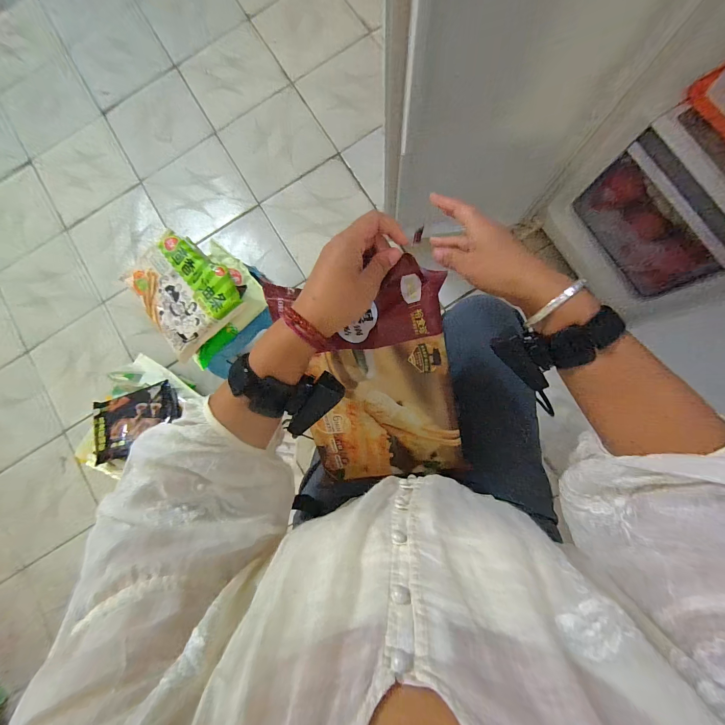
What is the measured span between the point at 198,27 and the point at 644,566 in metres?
1.791

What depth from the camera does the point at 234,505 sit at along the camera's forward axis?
29.8cm

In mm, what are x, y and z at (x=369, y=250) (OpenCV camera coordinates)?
(7, -111, 310)

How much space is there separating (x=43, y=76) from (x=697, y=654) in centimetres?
205.0

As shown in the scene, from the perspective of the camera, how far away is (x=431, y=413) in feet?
1.203

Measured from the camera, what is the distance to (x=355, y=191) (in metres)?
0.985

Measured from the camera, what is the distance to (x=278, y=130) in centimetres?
102.5

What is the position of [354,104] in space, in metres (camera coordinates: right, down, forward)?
(-0.032, -1.038, 1.255)

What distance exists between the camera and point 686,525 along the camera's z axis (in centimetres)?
22.0

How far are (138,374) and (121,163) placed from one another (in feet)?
2.520

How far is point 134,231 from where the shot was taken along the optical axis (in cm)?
105.4

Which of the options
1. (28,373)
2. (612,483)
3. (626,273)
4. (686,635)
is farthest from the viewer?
(28,373)

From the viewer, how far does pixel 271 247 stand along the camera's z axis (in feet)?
3.302

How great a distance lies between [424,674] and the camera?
161 millimetres

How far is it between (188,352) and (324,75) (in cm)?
122.3

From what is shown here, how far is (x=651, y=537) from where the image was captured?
23.3 centimetres

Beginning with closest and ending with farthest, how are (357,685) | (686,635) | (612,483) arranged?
(357,685) → (686,635) → (612,483)

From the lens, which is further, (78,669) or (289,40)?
(289,40)

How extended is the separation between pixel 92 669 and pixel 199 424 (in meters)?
0.153

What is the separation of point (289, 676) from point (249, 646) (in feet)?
0.089

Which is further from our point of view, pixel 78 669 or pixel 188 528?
pixel 188 528

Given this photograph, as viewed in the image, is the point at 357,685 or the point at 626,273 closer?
the point at 357,685

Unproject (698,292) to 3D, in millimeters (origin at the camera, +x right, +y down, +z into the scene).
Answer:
(701, -146, 649)
